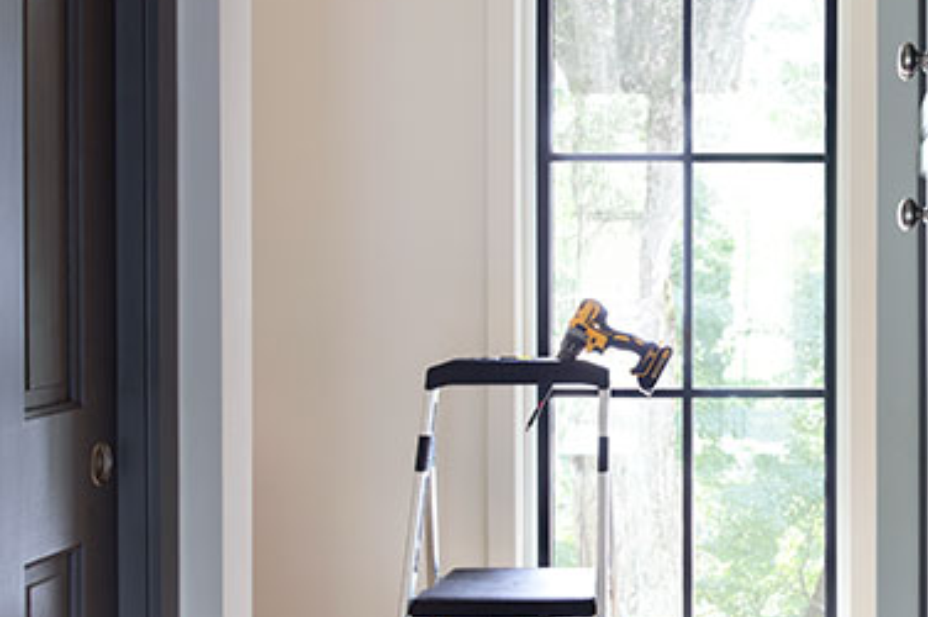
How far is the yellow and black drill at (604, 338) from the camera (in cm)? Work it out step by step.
Edge pixels: (566, 325), (667, 365)
True size: about 24.9 cm
Size in the image = sqrt((667 - 566)^2 + (365 - 325)^2) = 109 px
Focal length: about 1250 px
Distance = focal length * true size / size in the image = 1250 * 24.9 / 109 = 285.6 cm
